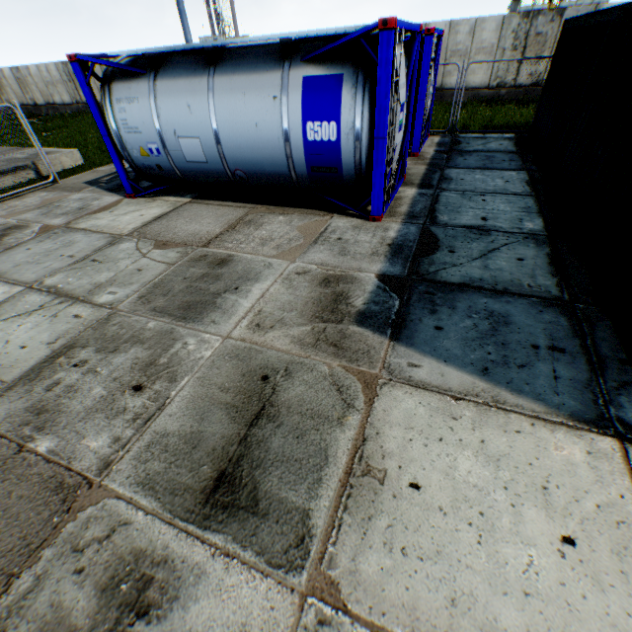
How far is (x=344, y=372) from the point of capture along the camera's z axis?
11.3ft

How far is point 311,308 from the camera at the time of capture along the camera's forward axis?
171 inches

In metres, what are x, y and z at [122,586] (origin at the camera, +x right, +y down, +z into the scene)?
(-1.30, 1.82, 2.13)

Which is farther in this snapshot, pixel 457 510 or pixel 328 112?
pixel 328 112

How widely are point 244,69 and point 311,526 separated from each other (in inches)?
285

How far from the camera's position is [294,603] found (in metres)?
2.00

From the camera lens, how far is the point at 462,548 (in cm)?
217

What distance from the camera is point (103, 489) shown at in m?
2.63

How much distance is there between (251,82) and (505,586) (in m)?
7.57

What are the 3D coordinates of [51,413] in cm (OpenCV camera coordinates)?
(-273, 100, 326)

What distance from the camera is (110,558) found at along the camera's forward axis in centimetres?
225

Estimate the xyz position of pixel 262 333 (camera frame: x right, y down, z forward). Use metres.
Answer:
(-0.68, 0.22, 4.01)

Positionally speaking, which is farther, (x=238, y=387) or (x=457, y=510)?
(x=238, y=387)

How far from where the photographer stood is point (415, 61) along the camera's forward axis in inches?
268

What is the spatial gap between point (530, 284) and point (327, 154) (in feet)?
13.6

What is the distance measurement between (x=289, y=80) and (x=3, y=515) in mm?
6857

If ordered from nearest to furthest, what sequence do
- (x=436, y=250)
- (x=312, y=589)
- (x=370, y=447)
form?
1. (x=312, y=589)
2. (x=370, y=447)
3. (x=436, y=250)

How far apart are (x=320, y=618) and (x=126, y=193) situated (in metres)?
9.81

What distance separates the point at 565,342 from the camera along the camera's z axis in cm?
357

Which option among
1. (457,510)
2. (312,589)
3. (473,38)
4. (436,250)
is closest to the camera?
(312,589)

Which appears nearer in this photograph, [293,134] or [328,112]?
[328,112]

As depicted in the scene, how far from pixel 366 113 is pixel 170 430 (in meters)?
5.56

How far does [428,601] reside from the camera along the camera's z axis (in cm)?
197
